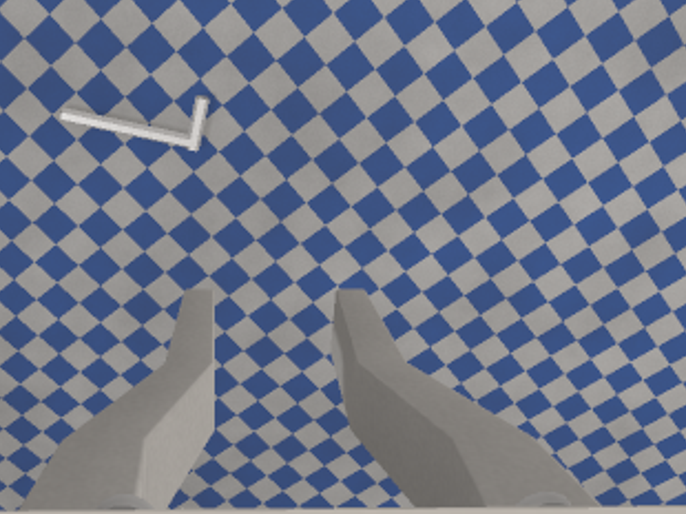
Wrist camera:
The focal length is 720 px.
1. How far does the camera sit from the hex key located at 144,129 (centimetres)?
27.5 centimetres
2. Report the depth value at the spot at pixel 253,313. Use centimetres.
32.5 centimetres
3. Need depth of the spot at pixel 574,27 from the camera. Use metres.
0.287 metres
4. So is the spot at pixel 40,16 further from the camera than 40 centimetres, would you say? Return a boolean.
False
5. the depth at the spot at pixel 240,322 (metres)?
0.326 metres
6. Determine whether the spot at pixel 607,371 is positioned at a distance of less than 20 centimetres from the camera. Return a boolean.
False
